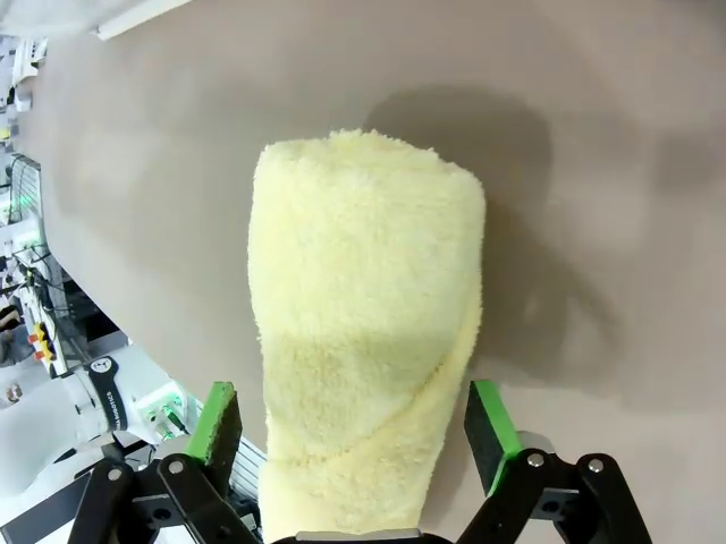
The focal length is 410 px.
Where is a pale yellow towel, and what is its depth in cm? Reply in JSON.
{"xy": [364, 329], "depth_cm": 11.2}
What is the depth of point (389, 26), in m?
0.148
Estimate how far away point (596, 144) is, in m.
0.119
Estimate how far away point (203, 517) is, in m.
0.072
